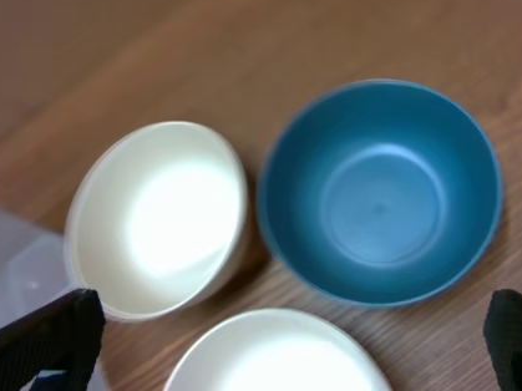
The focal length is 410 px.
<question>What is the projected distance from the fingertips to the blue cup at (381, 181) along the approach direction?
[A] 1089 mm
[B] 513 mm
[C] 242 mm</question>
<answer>[C] 242 mm</answer>
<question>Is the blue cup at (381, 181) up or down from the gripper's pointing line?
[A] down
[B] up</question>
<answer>[A] down</answer>
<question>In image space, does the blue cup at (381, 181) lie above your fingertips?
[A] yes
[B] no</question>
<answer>[A] yes</answer>
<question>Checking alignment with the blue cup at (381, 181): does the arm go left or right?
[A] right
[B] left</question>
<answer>[A] right</answer>
